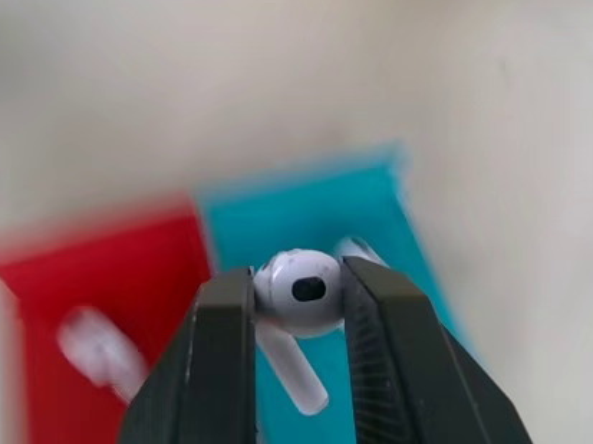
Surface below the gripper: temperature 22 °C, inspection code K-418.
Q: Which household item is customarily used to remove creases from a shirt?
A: A clothes iron
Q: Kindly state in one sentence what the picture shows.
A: The picture shows a dark gripper holding a small white item resembling an earbud above adjoining red and blue containers.
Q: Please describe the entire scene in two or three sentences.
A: Two dark gripper fingers hold a small, glossy white item with a black oval mark, which resembles an earbud with a stem. Behind it are a red container and a blue container, side by side on a pale surface. Another white item lies in the red container, and the background is out of focus.
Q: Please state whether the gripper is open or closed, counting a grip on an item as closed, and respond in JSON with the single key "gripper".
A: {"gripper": "closed"}
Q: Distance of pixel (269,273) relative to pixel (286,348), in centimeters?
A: 1.9 centimetres
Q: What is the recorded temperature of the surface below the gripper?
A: 22 °C
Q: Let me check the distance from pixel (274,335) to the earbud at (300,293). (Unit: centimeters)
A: Straight line: 1.2 centimetres.
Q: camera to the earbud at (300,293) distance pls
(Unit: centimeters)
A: The earbud at (300,293) sits about 9.8 centimetres away.
